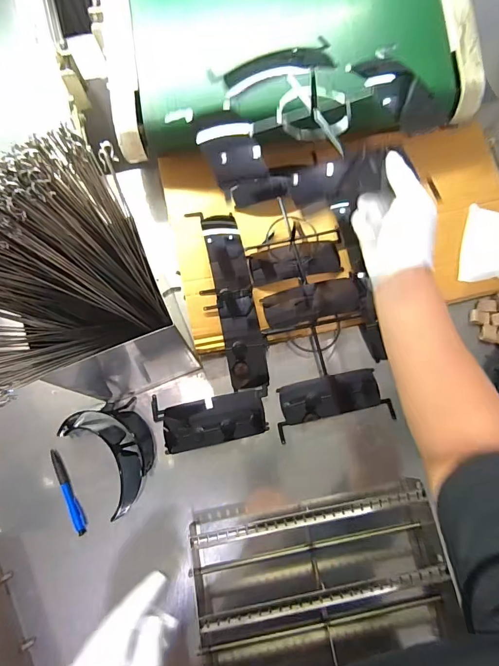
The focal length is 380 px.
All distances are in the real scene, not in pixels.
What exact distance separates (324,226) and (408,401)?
1.141 feet

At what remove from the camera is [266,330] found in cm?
59.2

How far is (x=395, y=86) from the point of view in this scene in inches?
22.77

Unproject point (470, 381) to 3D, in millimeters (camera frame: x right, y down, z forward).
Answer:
(218, 48, 373)

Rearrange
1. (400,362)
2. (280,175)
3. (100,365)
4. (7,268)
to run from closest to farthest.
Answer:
(7,268) → (400,362) → (100,365) → (280,175)

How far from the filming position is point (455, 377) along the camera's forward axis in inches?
14.78

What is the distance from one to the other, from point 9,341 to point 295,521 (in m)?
0.39

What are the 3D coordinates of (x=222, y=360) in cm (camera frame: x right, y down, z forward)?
(-4.1, 4.3, 58.6)

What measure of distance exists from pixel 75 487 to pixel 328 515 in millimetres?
366

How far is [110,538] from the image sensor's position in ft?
1.74

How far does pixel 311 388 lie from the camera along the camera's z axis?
67.0 centimetres

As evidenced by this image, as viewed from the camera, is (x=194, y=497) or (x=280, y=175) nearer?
(x=280, y=175)

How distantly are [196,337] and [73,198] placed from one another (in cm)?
26.8

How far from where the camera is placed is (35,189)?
0.33m

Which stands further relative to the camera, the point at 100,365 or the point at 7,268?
the point at 100,365

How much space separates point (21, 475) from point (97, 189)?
0.46m

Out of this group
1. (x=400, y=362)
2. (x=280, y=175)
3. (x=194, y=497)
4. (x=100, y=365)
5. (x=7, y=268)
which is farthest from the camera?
(x=194, y=497)

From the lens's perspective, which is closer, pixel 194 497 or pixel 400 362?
pixel 400 362

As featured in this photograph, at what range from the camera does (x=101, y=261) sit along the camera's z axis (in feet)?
1.41

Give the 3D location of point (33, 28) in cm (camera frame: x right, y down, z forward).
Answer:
(-34.7, -48.8, 60.7)

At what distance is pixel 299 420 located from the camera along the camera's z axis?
0.66 metres

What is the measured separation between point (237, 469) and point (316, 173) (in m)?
0.85

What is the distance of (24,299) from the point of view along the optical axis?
39.3cm
